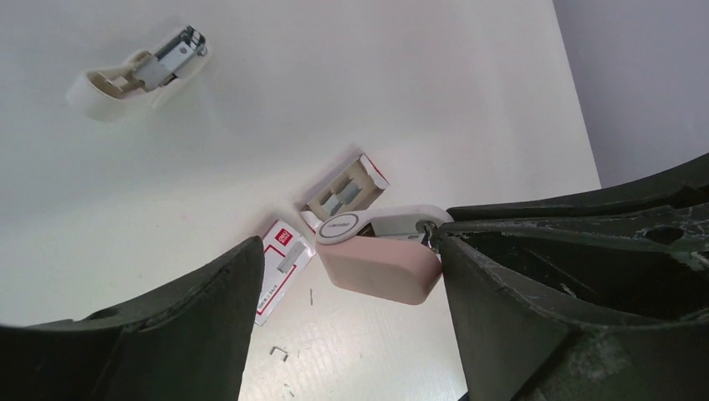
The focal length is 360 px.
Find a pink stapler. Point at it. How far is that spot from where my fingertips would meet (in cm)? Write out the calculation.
Where the fingertips would meet: pixel (352, 245), depth ≈ 14.9 cm
Pink stapler: pixel (380, 259), depth ≈ 14.6 cm
Ahead = object depth - fingertip depth = 14.6 - 14.9 = -0.3 cm
Right of the fingertips ≈ 1.1 cm
Down from the fingertips ≈ 0.5 cm
Straight-line distance = √(ahead² + right² + down²) = √((-0.3)² + 1.1² + 0.5²) = 1.2 cm
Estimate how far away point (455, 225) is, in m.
0.154
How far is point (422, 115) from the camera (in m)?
0.365
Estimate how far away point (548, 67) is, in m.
0.499
